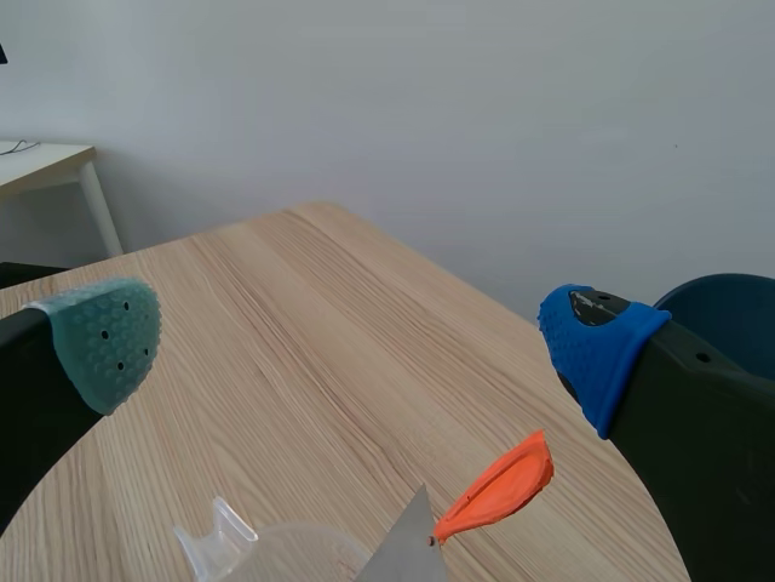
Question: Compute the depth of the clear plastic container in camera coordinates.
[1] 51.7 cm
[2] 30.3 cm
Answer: [2] 30.3 cm

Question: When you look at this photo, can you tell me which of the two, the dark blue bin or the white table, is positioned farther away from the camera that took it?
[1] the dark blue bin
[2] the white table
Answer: [2] the white table

